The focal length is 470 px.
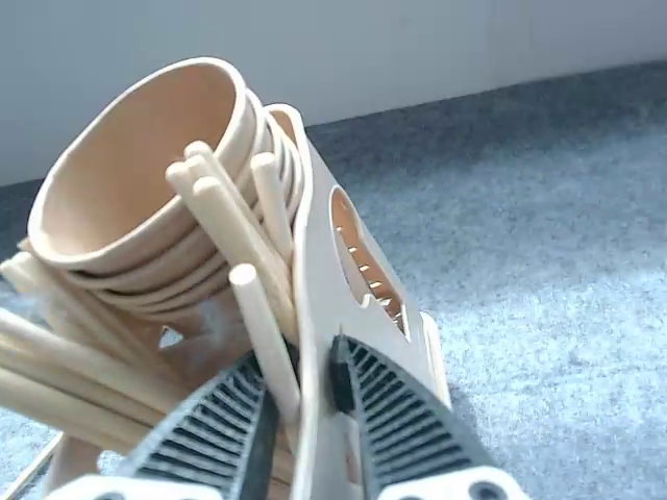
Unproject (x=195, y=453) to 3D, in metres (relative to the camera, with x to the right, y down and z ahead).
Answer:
(-0.027, 0.038, 0.088)

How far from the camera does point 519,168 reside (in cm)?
44.2

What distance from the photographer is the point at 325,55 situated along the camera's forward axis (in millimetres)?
508

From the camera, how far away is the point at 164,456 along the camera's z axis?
0.280 feet

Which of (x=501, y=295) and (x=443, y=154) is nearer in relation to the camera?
(x=501, y=295)

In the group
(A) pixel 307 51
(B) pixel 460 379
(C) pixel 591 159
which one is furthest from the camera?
(A) pixel 307 51

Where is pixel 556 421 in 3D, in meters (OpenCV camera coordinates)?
(0.133, 0.105, 0.292)

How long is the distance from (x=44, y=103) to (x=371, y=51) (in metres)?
0.379

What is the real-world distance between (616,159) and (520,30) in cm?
16.9

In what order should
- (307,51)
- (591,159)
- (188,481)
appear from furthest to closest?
1. (307,51)
2. (591,159)
3. (188,481)

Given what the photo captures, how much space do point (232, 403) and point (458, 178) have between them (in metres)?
0.386

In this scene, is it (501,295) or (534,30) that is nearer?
(501,295)

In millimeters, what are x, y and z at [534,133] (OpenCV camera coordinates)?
(193, -118, 471)

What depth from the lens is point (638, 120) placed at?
46.5 centimetres

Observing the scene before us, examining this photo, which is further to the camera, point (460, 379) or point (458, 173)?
point (458, 173)

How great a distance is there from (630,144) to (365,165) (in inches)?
9.91

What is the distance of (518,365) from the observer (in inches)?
12.46

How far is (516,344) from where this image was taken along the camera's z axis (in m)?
0.325

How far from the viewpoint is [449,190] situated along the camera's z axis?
440 millimetres

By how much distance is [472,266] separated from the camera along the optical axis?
0.374 m

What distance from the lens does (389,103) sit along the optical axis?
0.543 m

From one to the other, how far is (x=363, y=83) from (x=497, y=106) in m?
0.149

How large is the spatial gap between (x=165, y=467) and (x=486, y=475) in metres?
0.055
